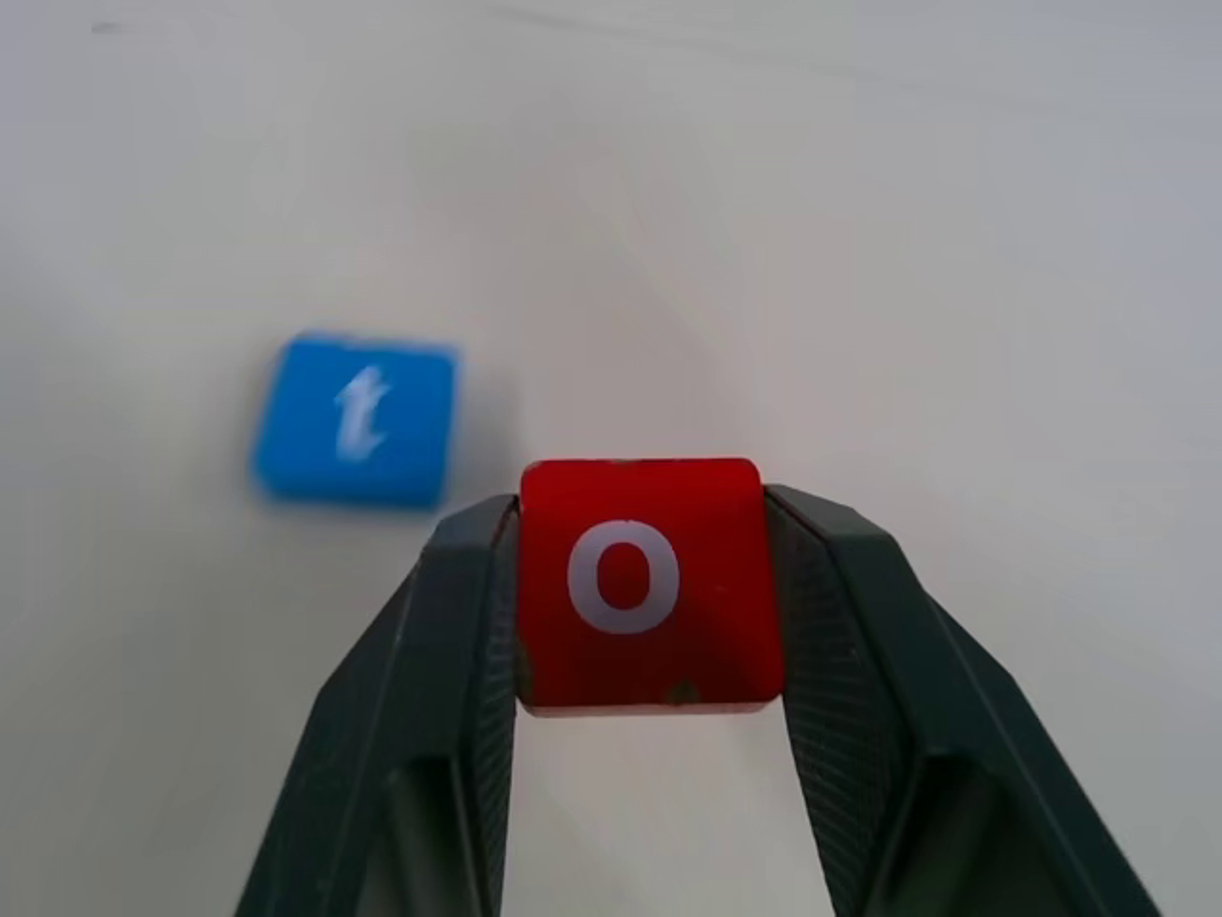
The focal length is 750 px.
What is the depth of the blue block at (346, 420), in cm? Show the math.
Actual span ≈ 3.3 cm
Opposite edges: (266, 412), (449, 432)
Span in pixels = √((449 - 266)² + (432 - 412)²) = 184 px
Distance = focal length · actual span / span in pixels = 750 · 3.3 / 184 = 13.5 cm
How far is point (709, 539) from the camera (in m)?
0.095
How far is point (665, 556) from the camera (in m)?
0.094
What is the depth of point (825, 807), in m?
0.075
